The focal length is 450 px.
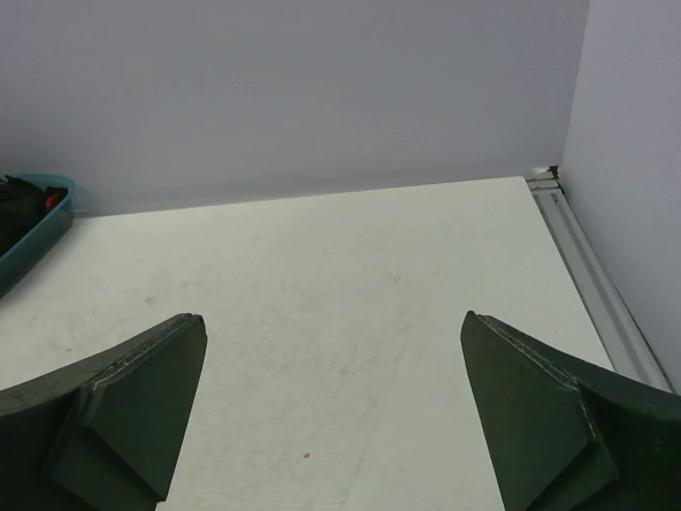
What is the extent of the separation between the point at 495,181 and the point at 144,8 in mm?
644

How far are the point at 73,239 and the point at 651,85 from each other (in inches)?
37.85

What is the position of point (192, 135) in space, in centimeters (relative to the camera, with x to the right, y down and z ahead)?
(-27.5, -22.3, 83.7)

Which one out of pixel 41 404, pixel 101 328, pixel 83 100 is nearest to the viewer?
pixel 41 404

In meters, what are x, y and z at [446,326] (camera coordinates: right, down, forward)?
(0.135, 0.090, 0.575)

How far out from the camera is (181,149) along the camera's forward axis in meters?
0.86

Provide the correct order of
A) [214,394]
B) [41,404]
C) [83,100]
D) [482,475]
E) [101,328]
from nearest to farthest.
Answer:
[41,404]
[482,475]
[214,394]
[101,328]
[83,100]

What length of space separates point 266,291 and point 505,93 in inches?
19.99

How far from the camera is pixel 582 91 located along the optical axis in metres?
0.72

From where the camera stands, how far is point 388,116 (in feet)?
2.60

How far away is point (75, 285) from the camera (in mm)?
755

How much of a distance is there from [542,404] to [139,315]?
67.7 cm

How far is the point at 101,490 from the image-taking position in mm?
82

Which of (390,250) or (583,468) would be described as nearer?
(583,468)

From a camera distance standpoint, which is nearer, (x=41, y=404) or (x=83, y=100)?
(x=41, y=404)

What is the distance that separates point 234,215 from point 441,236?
38.5 cm

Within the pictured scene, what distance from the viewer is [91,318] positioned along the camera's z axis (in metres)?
0.68

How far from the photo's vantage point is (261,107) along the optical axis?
0.79m

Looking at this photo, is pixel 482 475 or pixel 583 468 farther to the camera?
pixel 482 475

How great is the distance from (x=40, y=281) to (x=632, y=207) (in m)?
0.93

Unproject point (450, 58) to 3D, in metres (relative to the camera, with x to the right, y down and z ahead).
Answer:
(0.174, -0.313, 0.720)

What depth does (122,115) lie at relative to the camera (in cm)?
82.0

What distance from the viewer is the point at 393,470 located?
1.458 ft
